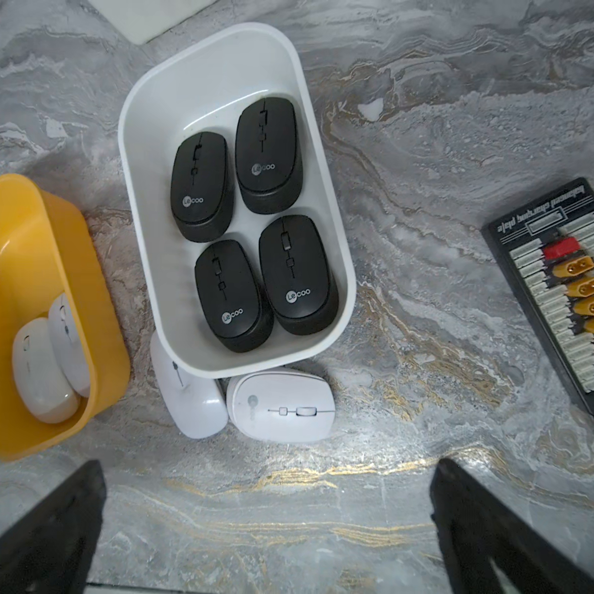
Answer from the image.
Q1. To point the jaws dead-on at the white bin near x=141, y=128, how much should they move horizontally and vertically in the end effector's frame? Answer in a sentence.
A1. To face the white bin head-on, the hand should translate 11.9 cm left and 7.6 cm up.

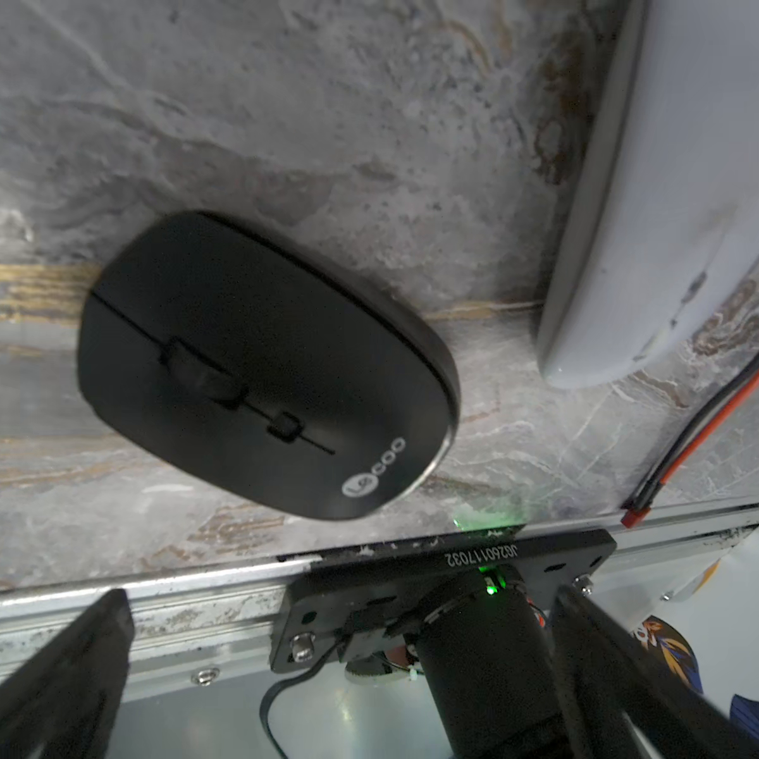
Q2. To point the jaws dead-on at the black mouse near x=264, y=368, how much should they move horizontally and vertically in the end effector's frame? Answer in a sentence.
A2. To face the black mouse near x=264, y=368 head-on, the hand should translate 1.8 cm left and 4.8 cm up.

